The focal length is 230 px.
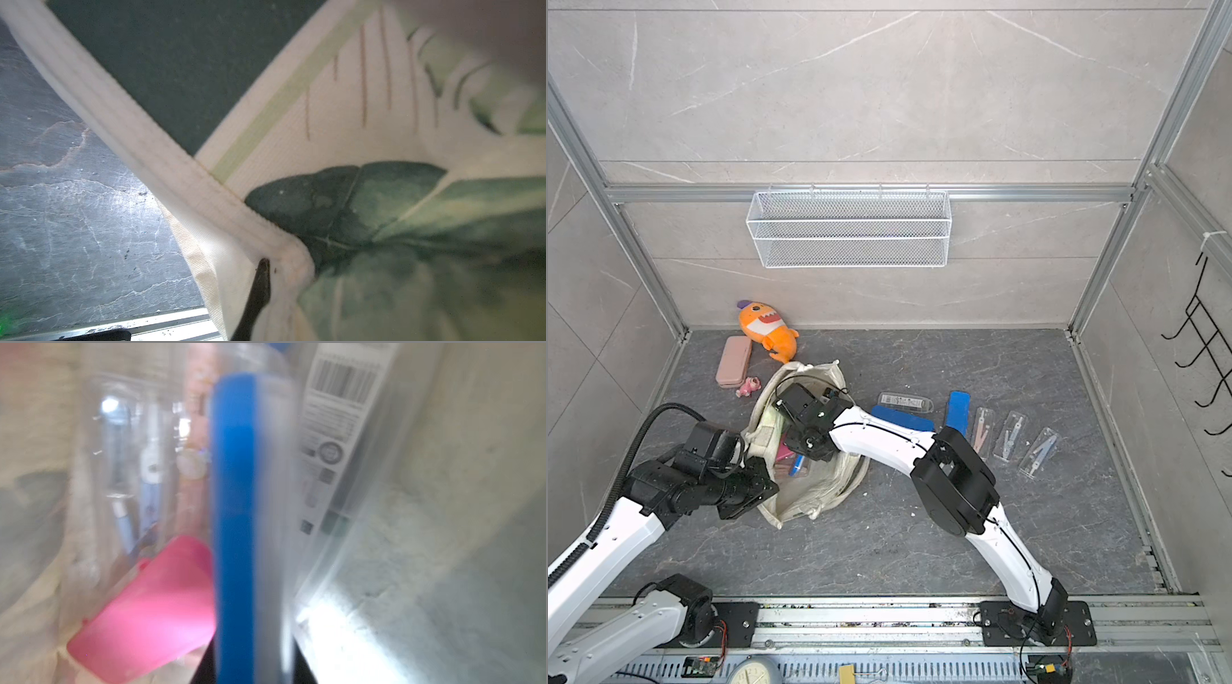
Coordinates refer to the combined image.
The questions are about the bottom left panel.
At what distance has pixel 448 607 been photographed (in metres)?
0.093

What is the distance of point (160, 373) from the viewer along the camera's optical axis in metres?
0.090

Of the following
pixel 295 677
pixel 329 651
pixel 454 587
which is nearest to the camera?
pixel 295 677

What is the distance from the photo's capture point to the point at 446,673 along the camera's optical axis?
10.0 cm

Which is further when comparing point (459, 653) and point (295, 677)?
point (459, 653)

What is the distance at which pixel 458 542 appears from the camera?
0.278 feet

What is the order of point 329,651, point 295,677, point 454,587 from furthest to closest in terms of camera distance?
1. point 329,651
2. point 454,587
3. point 295,677

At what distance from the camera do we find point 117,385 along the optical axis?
0.092m

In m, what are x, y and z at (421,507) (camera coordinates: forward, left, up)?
(0.087, -0.053, 0.002)

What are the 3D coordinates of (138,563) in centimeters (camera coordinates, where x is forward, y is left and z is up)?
(12.1, 7.2, -2.4)

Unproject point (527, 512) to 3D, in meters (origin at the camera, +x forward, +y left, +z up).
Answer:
(0.074, -0.074, 0.001)

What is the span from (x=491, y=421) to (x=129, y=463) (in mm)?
134

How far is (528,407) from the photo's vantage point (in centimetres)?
6.8

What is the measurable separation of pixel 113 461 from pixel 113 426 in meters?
0.015

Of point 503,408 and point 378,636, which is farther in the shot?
point 378,636

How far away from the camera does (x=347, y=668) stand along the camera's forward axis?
4.71 inches

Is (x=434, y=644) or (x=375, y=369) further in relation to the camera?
(x=434, y=644)

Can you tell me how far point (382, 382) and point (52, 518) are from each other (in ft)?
0.517

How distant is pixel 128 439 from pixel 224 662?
92 mm

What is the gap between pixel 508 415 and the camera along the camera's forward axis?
71mm

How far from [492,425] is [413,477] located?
0.024 m

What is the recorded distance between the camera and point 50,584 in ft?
0.416

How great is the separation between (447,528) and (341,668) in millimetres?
80
